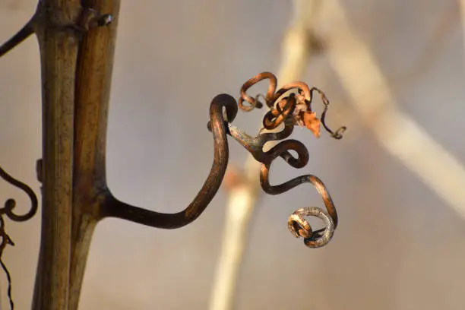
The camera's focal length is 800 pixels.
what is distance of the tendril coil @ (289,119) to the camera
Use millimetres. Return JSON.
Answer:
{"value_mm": 128}
